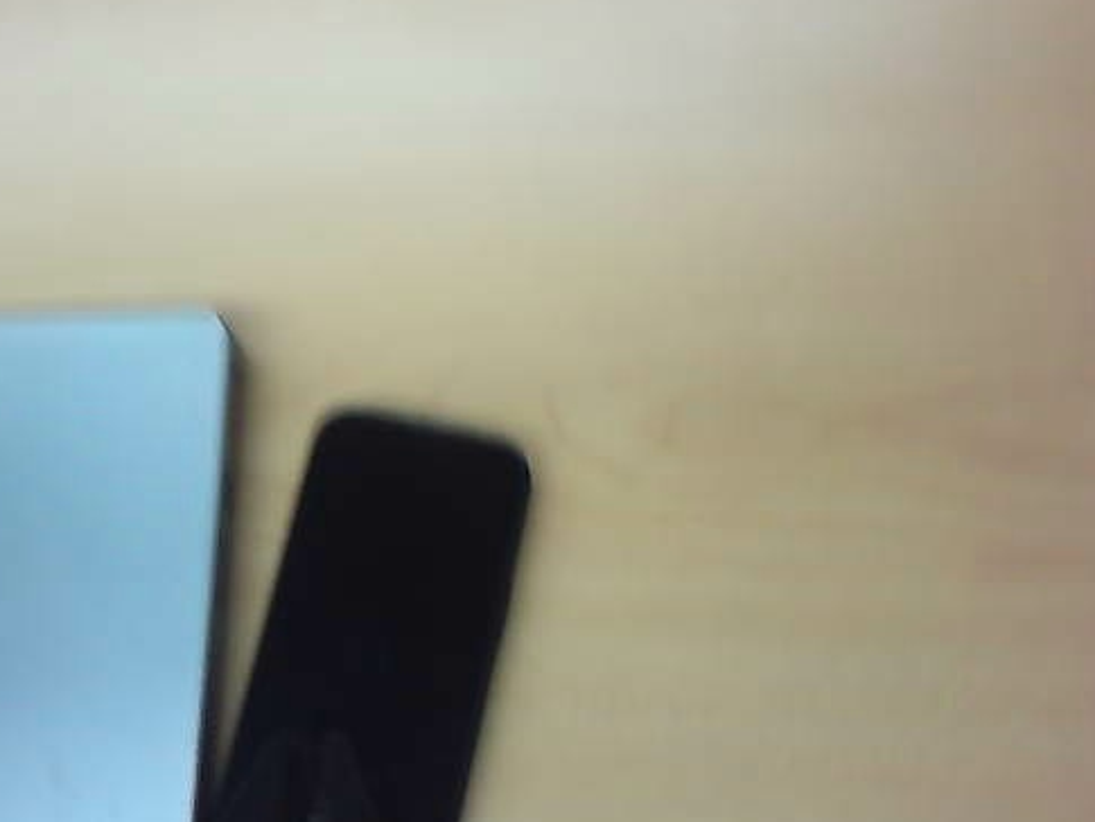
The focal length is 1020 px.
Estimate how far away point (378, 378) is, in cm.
38.4
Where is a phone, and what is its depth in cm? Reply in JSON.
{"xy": [409, 610], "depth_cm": 34.9}
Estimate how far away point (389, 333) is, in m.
0.387
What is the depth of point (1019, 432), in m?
0.340
